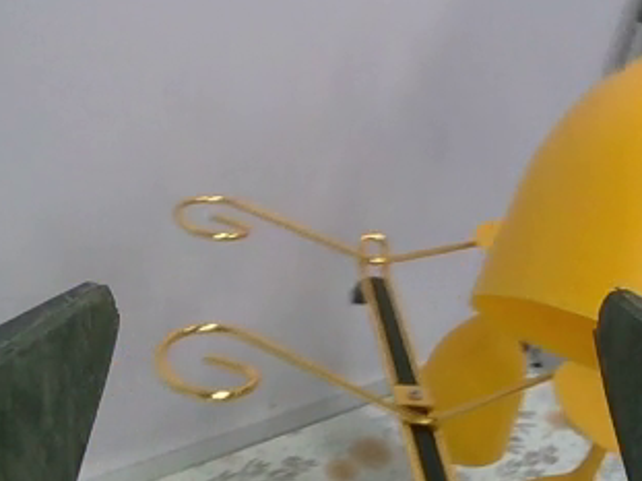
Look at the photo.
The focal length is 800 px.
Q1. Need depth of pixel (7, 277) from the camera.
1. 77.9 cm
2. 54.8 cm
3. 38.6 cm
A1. 2.

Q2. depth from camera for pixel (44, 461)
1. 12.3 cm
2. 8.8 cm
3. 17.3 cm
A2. 1.

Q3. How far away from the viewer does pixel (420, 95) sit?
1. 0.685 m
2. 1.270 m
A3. 1.

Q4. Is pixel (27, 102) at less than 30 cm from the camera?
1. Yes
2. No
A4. 2.

